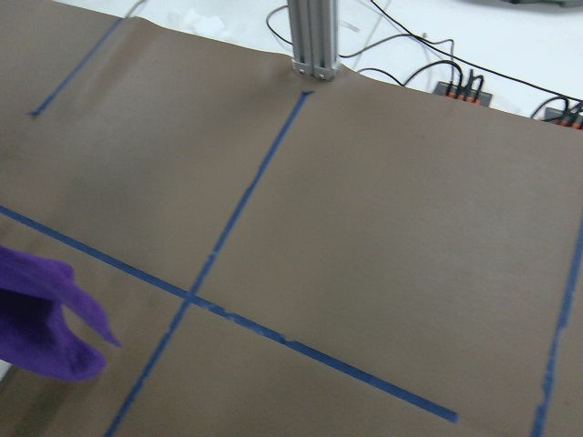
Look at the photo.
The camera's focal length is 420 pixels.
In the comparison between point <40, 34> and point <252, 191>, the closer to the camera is point <252, 191>.
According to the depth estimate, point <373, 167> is 56.3 cm from the camera.
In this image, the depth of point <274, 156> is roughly 59.0 cm.
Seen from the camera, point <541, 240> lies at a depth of 49.3 cm.
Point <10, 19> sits 80.8 cm from the camera.
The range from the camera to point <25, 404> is 47.4 cm.
